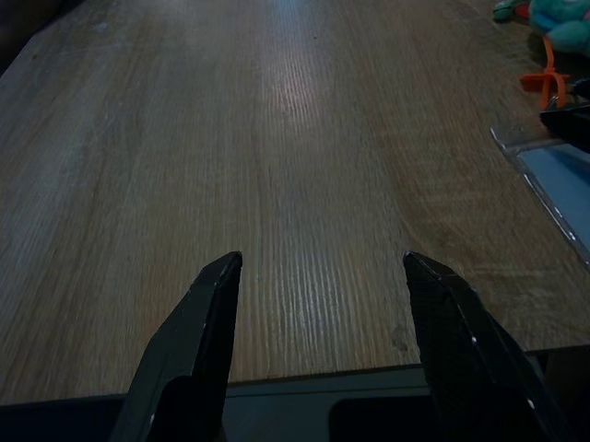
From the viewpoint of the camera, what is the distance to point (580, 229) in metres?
0.178

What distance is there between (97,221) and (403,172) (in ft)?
0.628

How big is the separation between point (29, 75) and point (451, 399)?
0.459m

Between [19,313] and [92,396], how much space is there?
0.072m

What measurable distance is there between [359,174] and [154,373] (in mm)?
180

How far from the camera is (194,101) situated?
0.298 meters

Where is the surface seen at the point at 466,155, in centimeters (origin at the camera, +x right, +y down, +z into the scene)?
(10.3, -4.0, 21.8)

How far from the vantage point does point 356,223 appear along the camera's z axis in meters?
0.202

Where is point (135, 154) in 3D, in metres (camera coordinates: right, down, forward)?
(-0.116, -0.050, 0.268)

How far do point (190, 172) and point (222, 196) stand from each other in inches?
1.40

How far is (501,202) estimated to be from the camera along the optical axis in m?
0.192

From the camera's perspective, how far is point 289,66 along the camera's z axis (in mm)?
305

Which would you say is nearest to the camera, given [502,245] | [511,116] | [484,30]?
[502,245]

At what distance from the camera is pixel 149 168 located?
10.04 inches

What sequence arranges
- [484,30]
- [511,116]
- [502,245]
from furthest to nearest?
1. [484,30]
2. [511,116]
3. [502,245]

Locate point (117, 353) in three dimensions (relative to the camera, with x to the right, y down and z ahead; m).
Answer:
(-0.083, 0.062, 0.173)

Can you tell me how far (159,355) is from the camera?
68 millimetres

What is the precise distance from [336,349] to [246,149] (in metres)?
0.148

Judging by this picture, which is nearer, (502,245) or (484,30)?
(502,245)

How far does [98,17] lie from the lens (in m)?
0.431

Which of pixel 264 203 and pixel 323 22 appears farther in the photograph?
pixel 323 22

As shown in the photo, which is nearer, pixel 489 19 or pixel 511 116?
pixel 511 116

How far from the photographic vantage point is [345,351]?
0.162 m
